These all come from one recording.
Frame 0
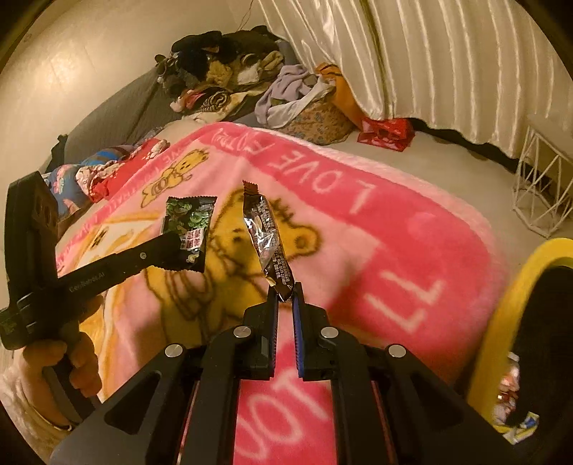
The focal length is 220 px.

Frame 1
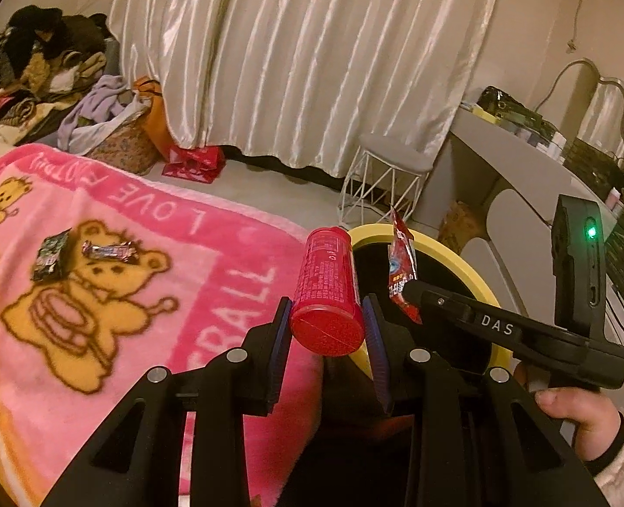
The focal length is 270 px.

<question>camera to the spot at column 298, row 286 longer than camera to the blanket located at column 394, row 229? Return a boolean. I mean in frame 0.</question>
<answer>false</answer>
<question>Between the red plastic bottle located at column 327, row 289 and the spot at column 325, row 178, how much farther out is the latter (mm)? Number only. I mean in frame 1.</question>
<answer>1394</answer>
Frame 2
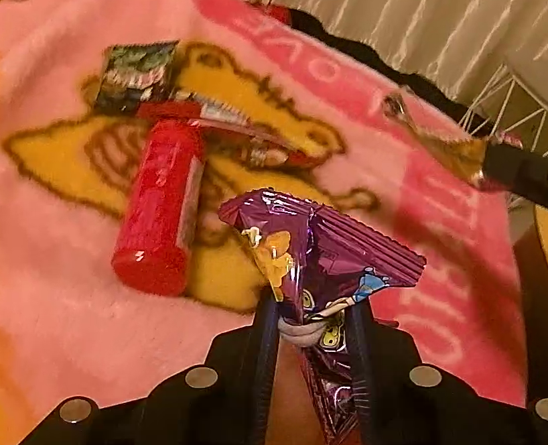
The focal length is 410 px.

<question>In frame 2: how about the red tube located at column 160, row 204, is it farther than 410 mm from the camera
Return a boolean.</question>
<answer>false</answer>
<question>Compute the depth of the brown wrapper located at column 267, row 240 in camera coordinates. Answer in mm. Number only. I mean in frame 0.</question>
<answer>121</answer>
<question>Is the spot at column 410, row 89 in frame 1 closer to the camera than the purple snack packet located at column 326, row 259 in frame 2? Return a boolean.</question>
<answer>false</answer>
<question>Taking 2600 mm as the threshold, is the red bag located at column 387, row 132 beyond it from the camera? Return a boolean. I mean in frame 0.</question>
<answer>false</answer>
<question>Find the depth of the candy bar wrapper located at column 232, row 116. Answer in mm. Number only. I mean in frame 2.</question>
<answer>235</answer>
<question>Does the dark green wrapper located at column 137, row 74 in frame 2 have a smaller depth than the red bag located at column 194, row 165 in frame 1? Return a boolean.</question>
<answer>true</answer>
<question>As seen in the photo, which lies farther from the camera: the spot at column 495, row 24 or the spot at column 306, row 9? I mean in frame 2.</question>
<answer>spot at column 306, row 9</answer>
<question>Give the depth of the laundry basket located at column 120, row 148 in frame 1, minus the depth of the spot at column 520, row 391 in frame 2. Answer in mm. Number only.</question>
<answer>792</answer>
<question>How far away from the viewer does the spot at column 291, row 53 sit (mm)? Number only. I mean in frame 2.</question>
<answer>350</answer>
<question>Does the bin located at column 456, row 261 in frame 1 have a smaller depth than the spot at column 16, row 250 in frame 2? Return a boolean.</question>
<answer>false</answer>
